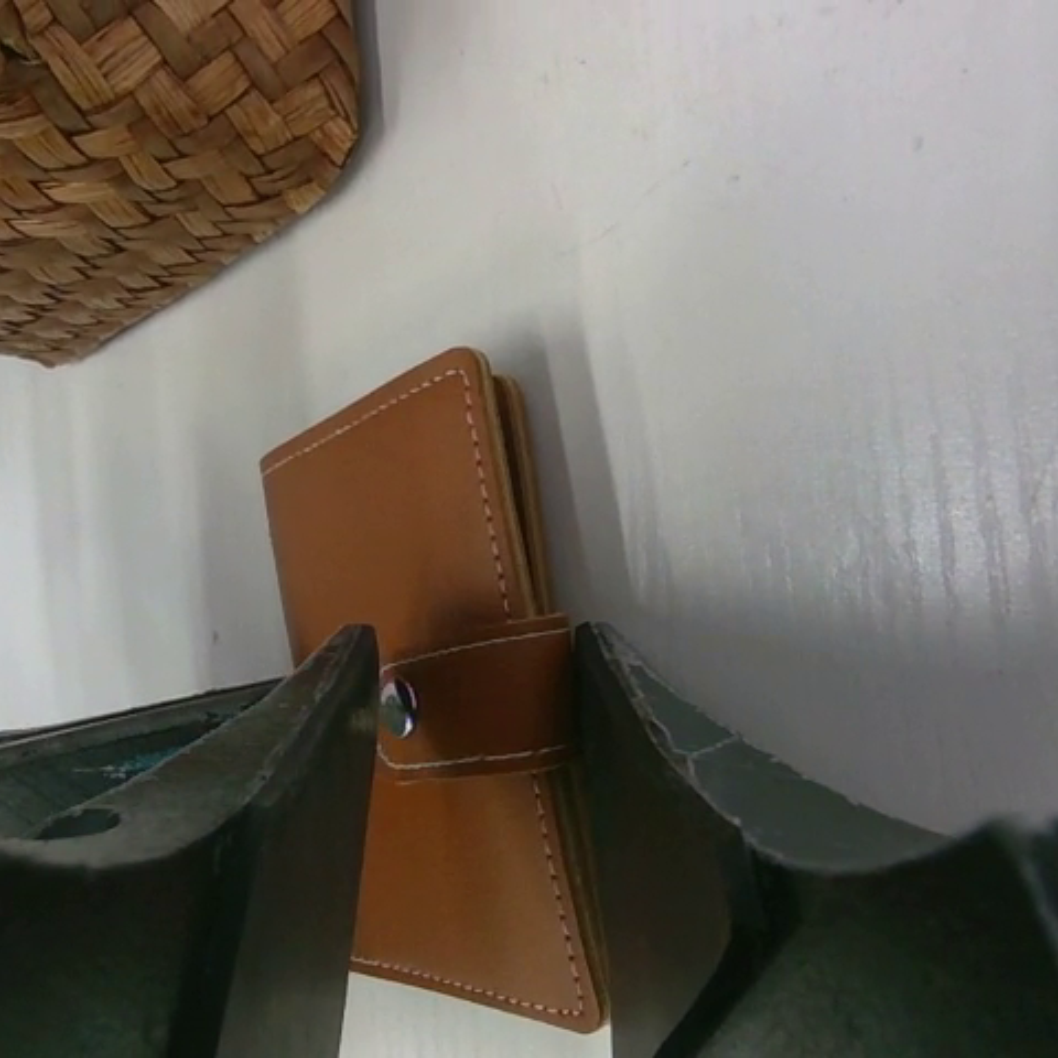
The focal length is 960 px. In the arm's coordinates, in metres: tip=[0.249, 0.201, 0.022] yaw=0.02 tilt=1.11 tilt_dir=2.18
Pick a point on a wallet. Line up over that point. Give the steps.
Wallet: pixel (402, 483)
Spot straight below the gripper: (474, 639)
Error right in the image ≈ -0.022 m
Error up in the image ≈ 0.024 m
Image right, in the arm's axes = (cos(yaw), sin(yaw)) = (cos(0.02), sin(0.02)) = (1.000, 0.020)
Image up, in the arm's axes = (-sin(yaw), cos(yaw)) = (-0.020, 1.000)
Move = error right * image right + error up * image up = -0.022 * (1.000, 0.020) + 0.024 * (-0.020, 1.000) = (-0.022, 0.024) m
Goal = tip + move = (0.249, 0.201) + (-0.022, 0.024) = (0.227, 0.225) m
Length of the move = sqrt((-0.022)^2 + 0.024^2) = 0.033 m
Lined up to begin with (within 0.02 m)? 0.033 >= 0.02, so no
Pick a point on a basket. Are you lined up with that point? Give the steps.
Basket: pixel (38, 155)
Spot straight below the gripper: (474, 639)
Error right in the image ≈ -0.064 m
Error up in the image ≈ 0.081 m
Image right, in the arm's axes = (cos(yaw), sin(yaw)) = (cos(0.02), sin(0.02)) = (1.000, 0.020)
Image up, in the arm's axes = (-sin(yaw), cos(yaw)) = (-0.020, 1.000)
Move = error right * image right + error up * image up = -0.064 * (1.000, 0.020) + 0.081 * (-0.020, 1.000) = (-0.066, 0.080) m
Goal = tip + move = (0.249, 0.201) + (-0.066, 0.080) = (0.183, 0.281) m
Length of the move = sqrt((-0.066)^2 + 0.080^2) = 0.104 m
Lined up (within 0.02 m)? 0.104 >= 0.02, so no
